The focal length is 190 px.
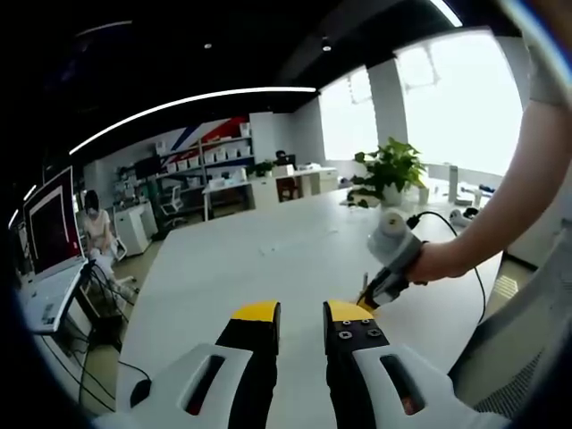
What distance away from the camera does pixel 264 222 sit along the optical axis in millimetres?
920

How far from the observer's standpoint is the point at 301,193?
420.8 centimetres

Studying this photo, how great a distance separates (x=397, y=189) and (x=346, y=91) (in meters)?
3.46

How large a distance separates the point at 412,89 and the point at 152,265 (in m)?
3.21

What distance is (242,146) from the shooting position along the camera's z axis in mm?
5270

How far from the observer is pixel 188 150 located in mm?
4640

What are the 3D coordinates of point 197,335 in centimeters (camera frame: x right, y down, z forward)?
(-20.3, 23.6, 28.6)

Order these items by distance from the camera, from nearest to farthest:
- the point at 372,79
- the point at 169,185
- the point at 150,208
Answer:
1. the point at 372,79
2. the point at 150,208
3. the point at 169,185

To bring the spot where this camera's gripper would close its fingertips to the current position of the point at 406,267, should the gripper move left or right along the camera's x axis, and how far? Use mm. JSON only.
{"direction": "right", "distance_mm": 158}

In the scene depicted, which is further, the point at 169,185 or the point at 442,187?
the point at 169,185

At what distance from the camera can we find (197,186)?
4.95m

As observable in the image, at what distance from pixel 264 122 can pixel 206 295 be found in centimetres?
590.6

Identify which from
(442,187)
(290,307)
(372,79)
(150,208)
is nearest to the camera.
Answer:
(290,307)

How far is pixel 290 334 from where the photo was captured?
0.962ft

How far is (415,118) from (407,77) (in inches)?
25.82

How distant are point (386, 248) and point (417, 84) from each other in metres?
2.83

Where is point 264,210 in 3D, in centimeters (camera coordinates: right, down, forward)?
(-20.3, -4.6, 112.0)

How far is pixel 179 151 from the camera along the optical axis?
449.6cm

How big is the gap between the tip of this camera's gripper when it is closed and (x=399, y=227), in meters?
0.17

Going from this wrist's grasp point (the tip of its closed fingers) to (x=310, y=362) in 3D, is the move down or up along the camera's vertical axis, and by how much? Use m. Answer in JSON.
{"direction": "down", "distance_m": 0.175}

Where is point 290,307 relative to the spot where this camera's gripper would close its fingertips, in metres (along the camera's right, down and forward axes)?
(-0.012, 0.136, 0.238)

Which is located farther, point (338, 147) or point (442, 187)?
point (338, 147)

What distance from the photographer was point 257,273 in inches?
19.51

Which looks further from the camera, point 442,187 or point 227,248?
point 442,187

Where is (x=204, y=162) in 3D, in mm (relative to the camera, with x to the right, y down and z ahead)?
(-2721, -1623, 4835)

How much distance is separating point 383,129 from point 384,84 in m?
0.78

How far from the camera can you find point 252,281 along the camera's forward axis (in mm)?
461
